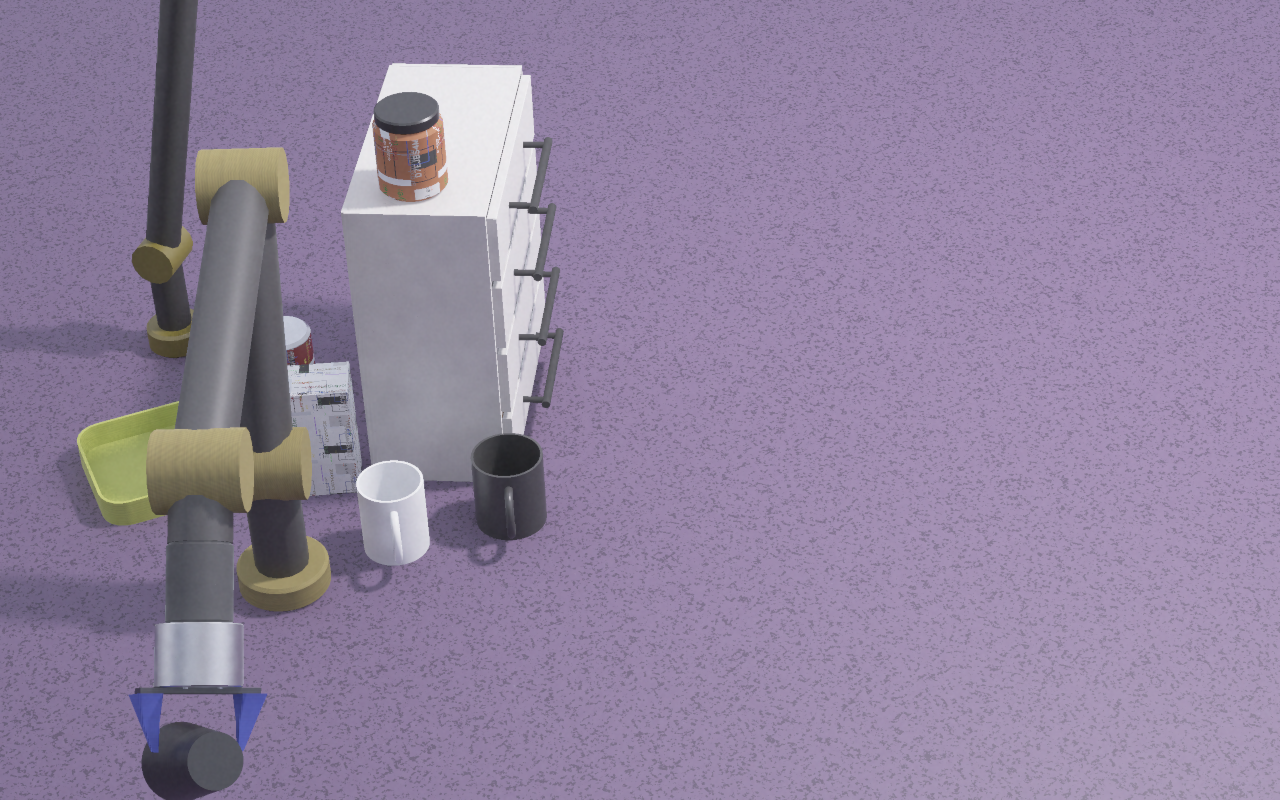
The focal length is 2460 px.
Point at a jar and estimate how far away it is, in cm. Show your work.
Position in the image: (409, 146)
Opposite edges: (404, 92), (414, 201)
Span in pixels = √((414 − 404)² + (201 − 92)²) = 109 px
Actual span ≈ 12.5 cm
Depth = focal length × actual span / span in pixels = 2460 × 12.5 / 109 = 282.1 cm
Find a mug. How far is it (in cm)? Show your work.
Position in the image: (509, 486)
Opposite edges: (473, 488), (544, 484)
Span in pixels = √((544 − 473)² + (488 − 484)²) = 71 px
Actual span ≈ 8.6 cm
Depth = focal length × actual span / span in pixels = 2460 × 8.6 / 71 = 298.0 cm
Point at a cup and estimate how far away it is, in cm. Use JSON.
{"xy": [191, 762], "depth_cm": 228.3}
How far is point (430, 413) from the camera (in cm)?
298.3
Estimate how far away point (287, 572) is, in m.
2.852
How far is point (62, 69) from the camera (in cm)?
390.4
